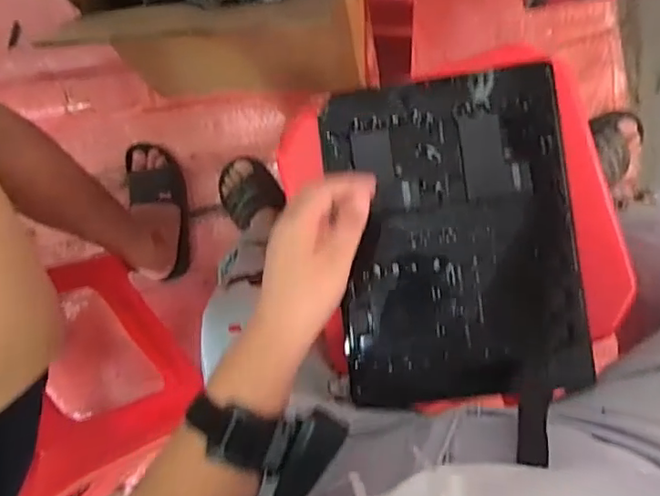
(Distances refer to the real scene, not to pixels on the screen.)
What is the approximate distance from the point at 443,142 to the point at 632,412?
0.278 meters

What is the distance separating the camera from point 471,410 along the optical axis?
0.511 meters

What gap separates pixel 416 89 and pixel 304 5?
219mm

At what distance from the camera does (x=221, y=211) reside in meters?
1.113

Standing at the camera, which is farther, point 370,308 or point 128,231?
point 128,231

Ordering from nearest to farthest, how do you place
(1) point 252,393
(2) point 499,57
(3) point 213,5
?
(1) point 252,393
(2) point 499,57
(3) point 213,5

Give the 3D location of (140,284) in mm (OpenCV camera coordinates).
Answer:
(-343, 67, 1063)

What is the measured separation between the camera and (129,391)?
1170 millimetres

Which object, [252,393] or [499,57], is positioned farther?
[499,57]

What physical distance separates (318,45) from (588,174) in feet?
1.512

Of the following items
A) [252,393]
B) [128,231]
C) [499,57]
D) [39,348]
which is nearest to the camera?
[39,348]

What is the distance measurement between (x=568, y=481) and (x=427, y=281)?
30.5 centimetres

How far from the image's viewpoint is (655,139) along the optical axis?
1.058 meters

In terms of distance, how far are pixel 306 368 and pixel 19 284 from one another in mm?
322

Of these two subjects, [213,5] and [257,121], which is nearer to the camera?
[213,5]

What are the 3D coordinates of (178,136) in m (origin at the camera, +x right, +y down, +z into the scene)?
(-0.287, -0.211, 1.109)

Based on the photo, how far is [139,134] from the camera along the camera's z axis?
3.624 ft

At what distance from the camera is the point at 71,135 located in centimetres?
111.7

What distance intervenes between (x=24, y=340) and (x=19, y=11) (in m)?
1.101

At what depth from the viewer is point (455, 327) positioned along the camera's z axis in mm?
536

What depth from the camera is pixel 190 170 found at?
1.146m

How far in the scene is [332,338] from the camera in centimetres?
58.1

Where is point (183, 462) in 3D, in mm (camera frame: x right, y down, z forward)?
(-95, 139, 381)
